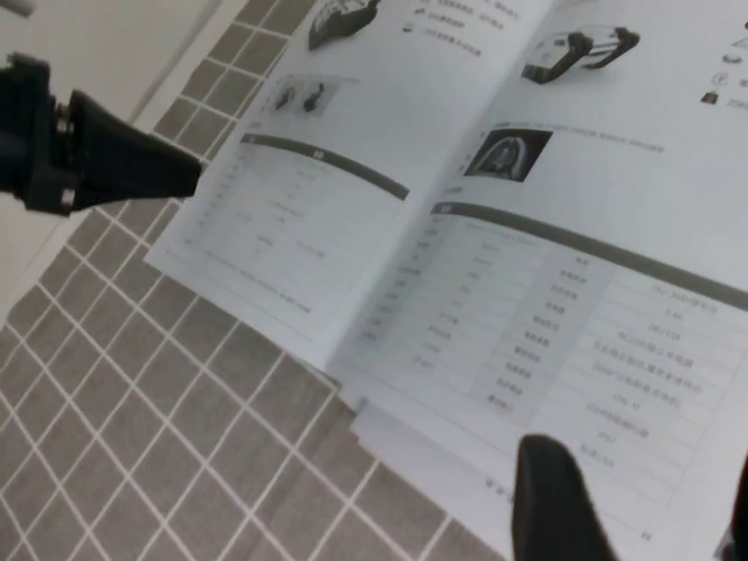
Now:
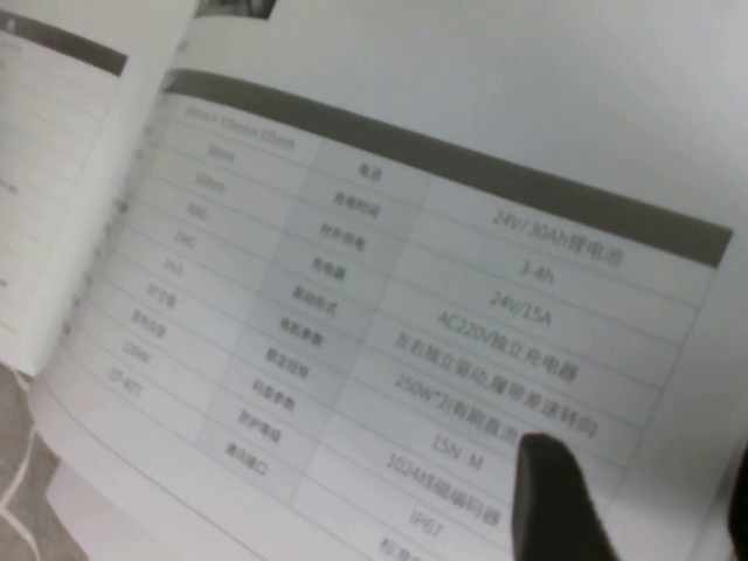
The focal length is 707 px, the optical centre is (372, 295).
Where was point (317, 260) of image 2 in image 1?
[548, 303]
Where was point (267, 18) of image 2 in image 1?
[521, 181]
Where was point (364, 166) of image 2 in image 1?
[578, 258]
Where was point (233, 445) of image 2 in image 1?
[492, 396]
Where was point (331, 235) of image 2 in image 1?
[557, 291]
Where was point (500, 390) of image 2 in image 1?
[651, 371]
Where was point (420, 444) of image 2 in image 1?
[604, 397]
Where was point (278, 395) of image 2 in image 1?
[521, 371]
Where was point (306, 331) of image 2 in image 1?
[540, 338]
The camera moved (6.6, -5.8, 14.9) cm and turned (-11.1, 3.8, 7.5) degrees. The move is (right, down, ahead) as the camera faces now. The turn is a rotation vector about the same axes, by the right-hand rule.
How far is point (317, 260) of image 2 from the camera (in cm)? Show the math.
Match in image 1: (548, 303)
Lens distortion: small
With the camera's turn undone = (548, 303) rotated by (11.1, -3.8, -7.5) degrees = (492, 145)
Parallax in x = 492 − 317 = 175 px
Pixels from centre = 492 − 372 = 120 px
Depth = (focal length × move right − pixels from centre × move ahead) ÷ parallax = (707 × 6.6 − 120 × 14.9) ÷ 175 = (4666.2 − 1788) ÷ 175 = 2878.2 ÷ 175 = 16.4 cm
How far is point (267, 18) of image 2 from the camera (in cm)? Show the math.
Match in image 1: (521, 181)
Lens distortion: small
With the camera's turn undone = (521, 181) rotated by (11.1, -3.8, -7.5) degrees = (453, 20)
Parallax in x = 453 − 267 = 186 px
Pixels from centre = 453 − 372 = 81 px
Depth = (focal length × move right − pixels from centre × move ahead) ÷ parallax = (707 × 6.6 − 81 × 14.9) ÷ 186 = (4666.2 − 1206.9) ÷ 186 = 3459.3 ÷ 186 = 18.6 cm
